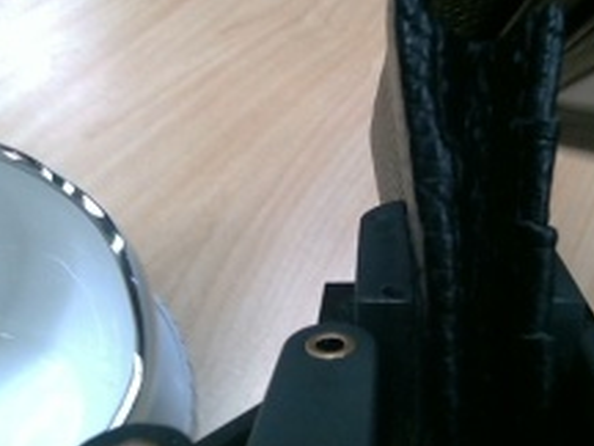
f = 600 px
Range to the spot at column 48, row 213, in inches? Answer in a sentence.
The camera is separated from the spot at column 48, row 213 by 8.5 inches.

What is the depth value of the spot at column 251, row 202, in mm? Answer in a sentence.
The distance from the camera to the spot at column 251, row 202 is 315 millimetres.

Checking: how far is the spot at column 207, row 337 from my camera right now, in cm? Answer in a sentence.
From the viewpoint of this photo, the spot at column 207, row 337 is 27.0 centimetres away.

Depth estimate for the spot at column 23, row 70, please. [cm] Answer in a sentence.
The distance from the camera to the spot at column 23, row 70 is 36.4 centimetres.

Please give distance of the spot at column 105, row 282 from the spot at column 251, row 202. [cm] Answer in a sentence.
The real-world distance between the spot at column 105, row 282 and the spot at column 251, row 202 is approximately 11.7 centimetres.

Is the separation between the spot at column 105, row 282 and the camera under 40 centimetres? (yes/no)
yes

